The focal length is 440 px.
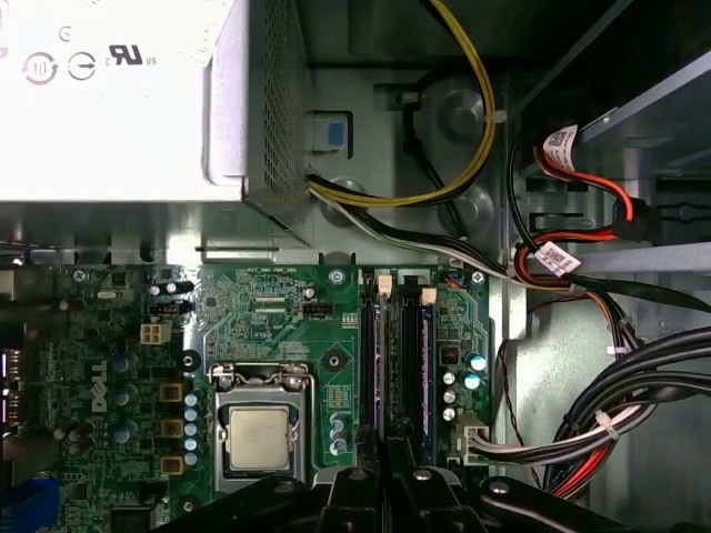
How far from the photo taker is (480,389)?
0.222 meters

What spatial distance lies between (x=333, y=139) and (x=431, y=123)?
0.054m

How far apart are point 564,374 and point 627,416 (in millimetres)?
72

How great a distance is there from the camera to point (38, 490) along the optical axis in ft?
0.708

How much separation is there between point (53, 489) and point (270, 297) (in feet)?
0.483

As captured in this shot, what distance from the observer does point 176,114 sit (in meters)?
0.086

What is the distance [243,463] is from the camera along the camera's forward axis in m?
0.220

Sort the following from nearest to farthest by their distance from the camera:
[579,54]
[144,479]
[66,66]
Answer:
[66,66] → [579,54] → [144,479]

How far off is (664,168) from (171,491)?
294 millimetres

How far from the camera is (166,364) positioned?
0.225m

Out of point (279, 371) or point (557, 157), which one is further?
point (279, 371)

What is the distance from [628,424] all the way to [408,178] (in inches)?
5.95

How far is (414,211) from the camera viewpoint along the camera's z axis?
0.767ft

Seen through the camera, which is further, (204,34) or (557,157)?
(557,157)

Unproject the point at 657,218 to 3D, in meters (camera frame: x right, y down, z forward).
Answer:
(0.108, -0.019, 0.156)

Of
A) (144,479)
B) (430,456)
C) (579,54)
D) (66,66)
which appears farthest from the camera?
(144,479)

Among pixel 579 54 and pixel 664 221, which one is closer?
pixel 579 54

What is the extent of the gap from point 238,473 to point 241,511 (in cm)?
14.1

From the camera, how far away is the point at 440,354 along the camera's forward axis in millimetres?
220

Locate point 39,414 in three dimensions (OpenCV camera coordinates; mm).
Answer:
(-163, 74, 224)

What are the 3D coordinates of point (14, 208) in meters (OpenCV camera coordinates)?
(-0.075, -0.014, 0.095)

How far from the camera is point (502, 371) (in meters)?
0.236

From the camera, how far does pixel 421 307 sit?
0.214 metres
